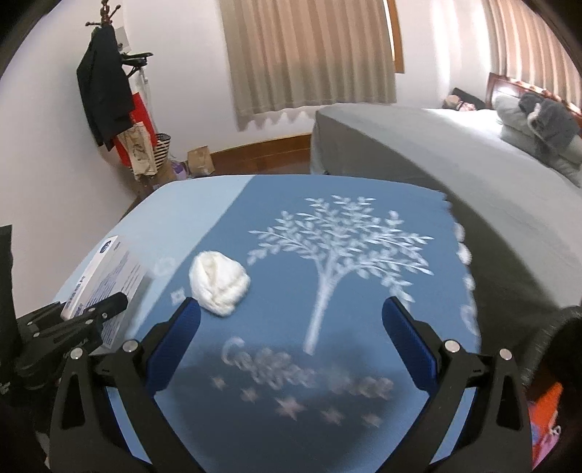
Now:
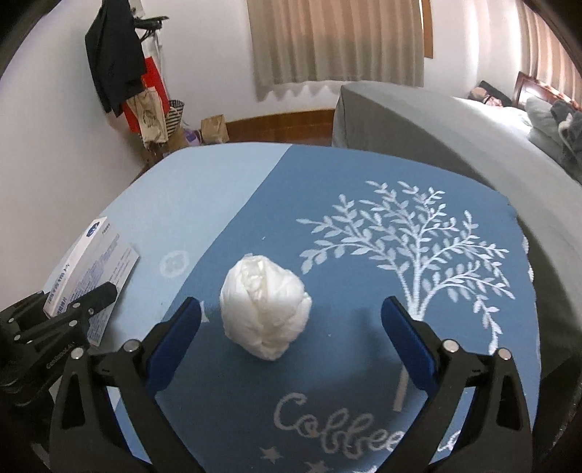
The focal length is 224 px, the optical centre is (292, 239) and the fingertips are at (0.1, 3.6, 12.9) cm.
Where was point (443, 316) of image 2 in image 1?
[352, 288]
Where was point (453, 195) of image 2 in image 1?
[383, 200]
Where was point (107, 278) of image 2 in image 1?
[118, 288]
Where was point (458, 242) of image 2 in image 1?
[378, 235]
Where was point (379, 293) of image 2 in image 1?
[300, 274]
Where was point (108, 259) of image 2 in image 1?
[120, 272]
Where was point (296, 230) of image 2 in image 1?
[247, 238]
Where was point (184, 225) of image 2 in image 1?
[171, 240]
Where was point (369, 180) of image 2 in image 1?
[307, 198]
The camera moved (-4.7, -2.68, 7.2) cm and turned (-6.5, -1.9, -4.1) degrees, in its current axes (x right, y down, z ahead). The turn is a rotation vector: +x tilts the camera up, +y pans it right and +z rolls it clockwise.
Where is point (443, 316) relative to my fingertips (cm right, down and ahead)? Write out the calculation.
In image 1: (352, 288)
Lens distortion: too large to triangulate
Estimated depth ~ 12.1 cm
Right of the camera ~ 10.4 cm
Down from the camera ~ 5.3 cm
From the fingertips = (right, down, depth) - fingertips = (10.4, 5.3, 12.1) - (0.1, 3.6, 12.9) = (10.3, 1.7, -0.8) cm
Between the fingers? no
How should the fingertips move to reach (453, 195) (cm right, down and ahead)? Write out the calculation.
In image 1: (383, 200)
Lens distortion: too large to triangulate
Estimated depth ~ 20.7 cm
Right of the camera ~ 18.8 cm
Down from the camera ~ -5.1 cm
From the fingertips = (right, down, depth) - fingertips = (18.8, -5.1, 20.7) - (0.1, 3.6, 12.9) = (18.7, -8.7, 7.8) cm
Between the fingers? no
